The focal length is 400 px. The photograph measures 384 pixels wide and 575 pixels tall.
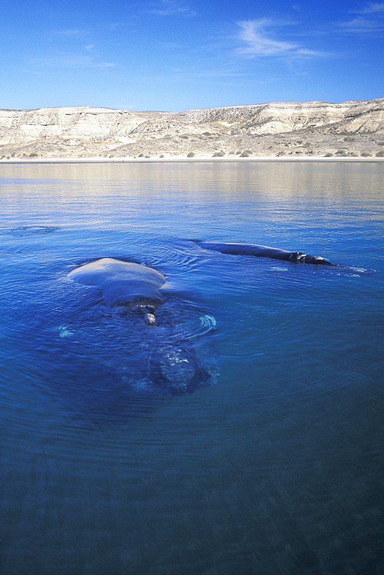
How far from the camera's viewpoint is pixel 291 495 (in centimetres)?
379

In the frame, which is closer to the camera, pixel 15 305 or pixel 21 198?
pixel 15 305

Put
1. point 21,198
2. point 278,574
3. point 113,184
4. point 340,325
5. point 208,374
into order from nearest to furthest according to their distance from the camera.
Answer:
point 278,574, point 208,374, point 340,325, point 21,198, point 113,184

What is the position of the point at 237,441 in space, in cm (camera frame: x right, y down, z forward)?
(51, 173, 452)

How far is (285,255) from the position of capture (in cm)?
1198

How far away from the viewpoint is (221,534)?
3434 millimetres

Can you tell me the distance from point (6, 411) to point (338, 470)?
396 centimetres

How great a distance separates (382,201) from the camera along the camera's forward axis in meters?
23.6

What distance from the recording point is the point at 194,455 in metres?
4.30

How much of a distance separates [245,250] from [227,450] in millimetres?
9047

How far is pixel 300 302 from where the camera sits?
864 centimetres

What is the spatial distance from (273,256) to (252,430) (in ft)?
26.6

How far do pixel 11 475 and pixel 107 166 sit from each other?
75555mm

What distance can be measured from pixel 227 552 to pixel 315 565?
698 mm

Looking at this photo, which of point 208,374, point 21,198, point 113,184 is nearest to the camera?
point 208,374

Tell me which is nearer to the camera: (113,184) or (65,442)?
(65,442)

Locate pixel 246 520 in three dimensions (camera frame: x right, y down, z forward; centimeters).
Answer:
(48, 206, 355)

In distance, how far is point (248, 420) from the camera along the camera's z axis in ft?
16.0

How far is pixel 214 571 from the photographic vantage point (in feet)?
10.3

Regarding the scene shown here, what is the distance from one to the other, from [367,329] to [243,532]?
495cm

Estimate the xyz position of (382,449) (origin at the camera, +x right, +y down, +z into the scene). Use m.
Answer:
(2.07, 1.76, 4.36)

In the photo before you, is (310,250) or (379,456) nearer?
(379,456)

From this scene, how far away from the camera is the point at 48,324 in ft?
24.8
